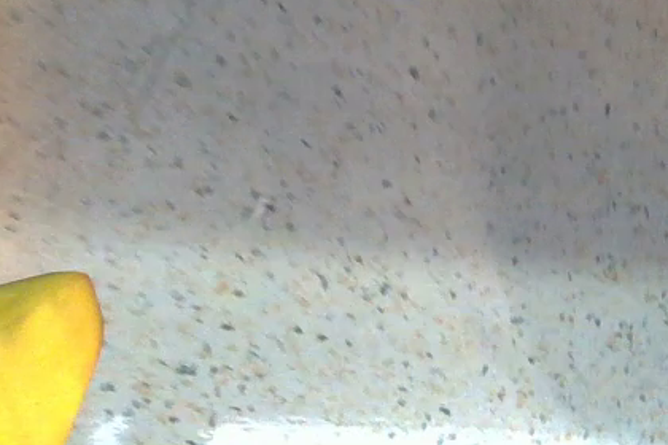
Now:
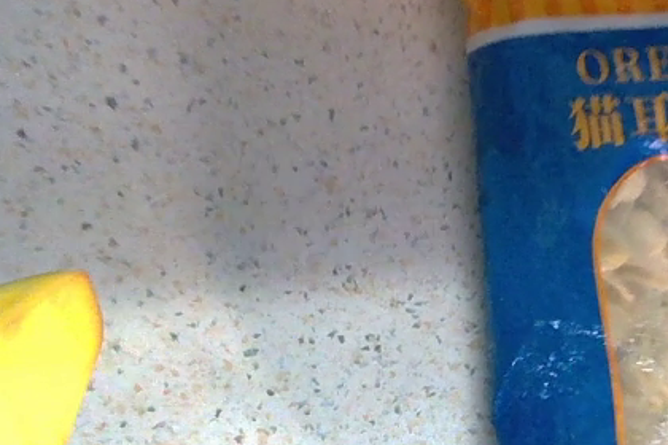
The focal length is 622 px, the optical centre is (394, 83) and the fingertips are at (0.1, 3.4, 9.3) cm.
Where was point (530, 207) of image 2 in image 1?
out of view
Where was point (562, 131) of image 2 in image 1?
out of view
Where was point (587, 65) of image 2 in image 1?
out of view
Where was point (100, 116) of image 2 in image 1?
[404, 84]
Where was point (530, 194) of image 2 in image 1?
out of view
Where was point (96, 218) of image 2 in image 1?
[394, 177]
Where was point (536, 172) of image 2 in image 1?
out of view
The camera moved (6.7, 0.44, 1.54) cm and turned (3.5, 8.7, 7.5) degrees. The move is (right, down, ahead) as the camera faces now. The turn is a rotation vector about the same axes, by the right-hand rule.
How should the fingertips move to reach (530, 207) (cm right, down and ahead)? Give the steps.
Match in image 1: out of view, so can't triangulate
Depth by eye ≈ 20.0 cm
Right of the camera = (x - centre x) * depth / focal length = (530 - 394) * 20.0 / 622 = 4.4 cm
Down from the camera = (y - centre y) * depth / focal length = (207 - 83) * 20.0 / 622 = 4.0 cm
Offset = (right, down, depth) - fingertips = (4.4, 4.0, 20.0) - (0.1, 3.4, 9.3) = (4.3, 0.6, 10.7) cm
Would the fingertips close on that exact spot? no
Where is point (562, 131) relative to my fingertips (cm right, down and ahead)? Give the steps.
Match in image 1: out of view, so can't triangulate
Depth by eye ≈ 19.8 cm
Right of the camera = (x - centre x) * depth / focal length = (562 - 394) * 19.8 / 622 = 5.3 cm
Down from the camera = (y - centre y) * depth / focal length = (131 - 83) * 19.8 / 622 = 1.5 cm
Offset = (right, down, depth) - fingertips = (5.3, 1.5, 19.8) - (0.1, 3.4, 9.3) = (5.2, -1.9, 10.5) cm
Would the fingertips close on that exact spot? no
